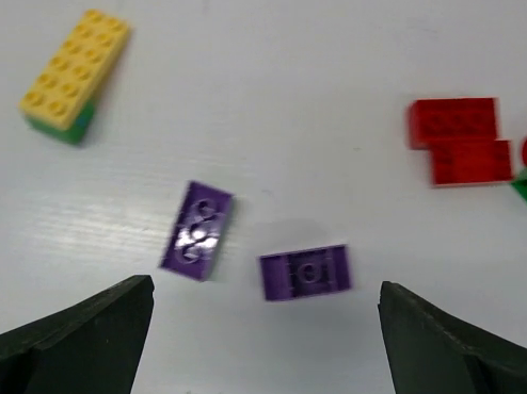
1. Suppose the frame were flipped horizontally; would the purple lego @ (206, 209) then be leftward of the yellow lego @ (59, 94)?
Yes
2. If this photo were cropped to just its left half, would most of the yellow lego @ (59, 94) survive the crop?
Yes
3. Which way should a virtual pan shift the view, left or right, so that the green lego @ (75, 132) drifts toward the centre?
Left
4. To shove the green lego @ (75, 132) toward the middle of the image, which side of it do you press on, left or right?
Left
